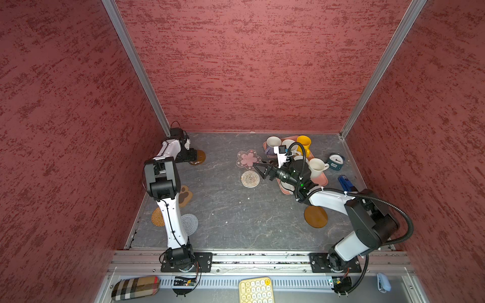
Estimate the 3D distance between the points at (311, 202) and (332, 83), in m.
0.67
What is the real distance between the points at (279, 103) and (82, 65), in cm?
87.8
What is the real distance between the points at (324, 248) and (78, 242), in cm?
92.8
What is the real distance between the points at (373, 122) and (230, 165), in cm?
82.3
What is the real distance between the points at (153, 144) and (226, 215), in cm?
61.9
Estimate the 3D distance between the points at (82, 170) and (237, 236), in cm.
64.0
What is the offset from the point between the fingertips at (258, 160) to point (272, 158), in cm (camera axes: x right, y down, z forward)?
6.8, -1.1, 1.5
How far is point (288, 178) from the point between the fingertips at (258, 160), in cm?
15.3
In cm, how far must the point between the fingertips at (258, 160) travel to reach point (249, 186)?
22.3
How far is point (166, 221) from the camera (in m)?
0.63
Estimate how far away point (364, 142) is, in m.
1.06
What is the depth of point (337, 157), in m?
1.05
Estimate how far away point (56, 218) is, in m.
0.54
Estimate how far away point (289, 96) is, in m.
1.05
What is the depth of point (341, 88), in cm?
100.8
